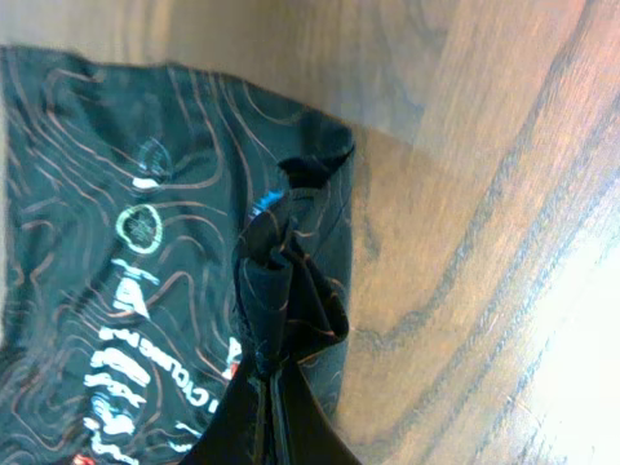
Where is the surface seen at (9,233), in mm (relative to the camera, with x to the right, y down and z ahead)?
(-299, 1, 386)

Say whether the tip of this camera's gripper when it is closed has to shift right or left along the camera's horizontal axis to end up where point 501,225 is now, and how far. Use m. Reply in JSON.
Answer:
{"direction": "right", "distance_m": 0.101}

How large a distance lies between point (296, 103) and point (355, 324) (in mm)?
133

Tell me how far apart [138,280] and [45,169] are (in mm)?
140

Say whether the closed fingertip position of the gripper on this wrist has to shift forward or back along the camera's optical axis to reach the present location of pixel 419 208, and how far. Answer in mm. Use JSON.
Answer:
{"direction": "forward", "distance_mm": 129}

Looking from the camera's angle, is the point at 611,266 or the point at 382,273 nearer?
the point at 611,266

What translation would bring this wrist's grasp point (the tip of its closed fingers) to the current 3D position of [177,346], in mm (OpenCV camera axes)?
(-91, 53, 216)

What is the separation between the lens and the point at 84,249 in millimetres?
343

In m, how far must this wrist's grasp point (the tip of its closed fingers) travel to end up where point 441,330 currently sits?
0.156

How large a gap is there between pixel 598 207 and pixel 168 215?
0.817 feet

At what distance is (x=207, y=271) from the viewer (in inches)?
11.24

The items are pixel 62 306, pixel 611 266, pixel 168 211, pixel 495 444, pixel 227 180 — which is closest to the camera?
pixel 611 266

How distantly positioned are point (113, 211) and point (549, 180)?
291 millimetres

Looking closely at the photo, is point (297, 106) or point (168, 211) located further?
point (168, 211)

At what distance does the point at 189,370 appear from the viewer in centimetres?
30.7

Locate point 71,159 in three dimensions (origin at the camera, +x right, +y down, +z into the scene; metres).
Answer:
(-0.200, -0.061, 0.331)

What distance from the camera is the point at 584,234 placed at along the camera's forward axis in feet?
0.641

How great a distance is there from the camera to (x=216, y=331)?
28.7 centimetres

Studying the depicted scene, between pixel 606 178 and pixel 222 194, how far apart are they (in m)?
0.199

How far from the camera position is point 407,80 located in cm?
21.7

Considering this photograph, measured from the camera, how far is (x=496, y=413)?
222 millimetres

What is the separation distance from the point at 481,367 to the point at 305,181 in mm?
133

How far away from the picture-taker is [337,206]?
0.783ft

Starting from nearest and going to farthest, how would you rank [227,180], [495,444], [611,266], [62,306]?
[611,266] < [495,444] < [227,180] < [62,306]

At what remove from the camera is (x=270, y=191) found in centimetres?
25.6

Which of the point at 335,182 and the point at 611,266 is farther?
the point at 335,182

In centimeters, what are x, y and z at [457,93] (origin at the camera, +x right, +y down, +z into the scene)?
(7.0, -6.7, 20.8)
